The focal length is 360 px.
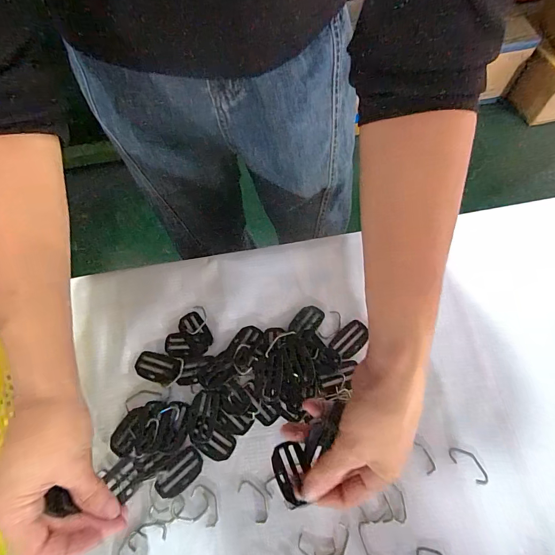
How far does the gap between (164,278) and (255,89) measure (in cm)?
22.9

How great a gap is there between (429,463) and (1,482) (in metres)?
0.34

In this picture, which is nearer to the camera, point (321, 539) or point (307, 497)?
point (307, 497)

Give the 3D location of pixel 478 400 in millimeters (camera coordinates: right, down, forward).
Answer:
(200, 122, 358)

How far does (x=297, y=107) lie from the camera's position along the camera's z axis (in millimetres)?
384

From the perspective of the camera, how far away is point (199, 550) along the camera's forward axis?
31.0 cm

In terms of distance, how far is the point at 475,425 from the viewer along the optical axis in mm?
348

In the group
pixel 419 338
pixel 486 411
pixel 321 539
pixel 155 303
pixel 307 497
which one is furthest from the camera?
pixel 155 303

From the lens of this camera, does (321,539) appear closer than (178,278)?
Yes

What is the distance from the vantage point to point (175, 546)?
313mm

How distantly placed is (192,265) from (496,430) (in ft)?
1.18

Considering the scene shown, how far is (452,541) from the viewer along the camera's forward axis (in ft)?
1.02

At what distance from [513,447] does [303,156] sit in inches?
14.76

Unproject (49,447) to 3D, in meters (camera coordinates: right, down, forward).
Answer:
(-0.149, 0.111, 0.236)

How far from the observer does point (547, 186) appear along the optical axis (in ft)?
3.99

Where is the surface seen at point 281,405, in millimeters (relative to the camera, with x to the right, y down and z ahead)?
(4, 124, 351)

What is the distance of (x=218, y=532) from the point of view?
1.034ft

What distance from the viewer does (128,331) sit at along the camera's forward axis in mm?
392

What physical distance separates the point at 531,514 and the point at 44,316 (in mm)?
432

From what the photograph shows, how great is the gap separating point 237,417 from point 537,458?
0.928ft

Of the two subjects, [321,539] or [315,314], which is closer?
[321,539]

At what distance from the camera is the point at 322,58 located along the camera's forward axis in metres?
0.37

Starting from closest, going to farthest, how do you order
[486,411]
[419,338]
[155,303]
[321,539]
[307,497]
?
[419,338]
[307,497]
[321,539]
[486,411]
[155,303]
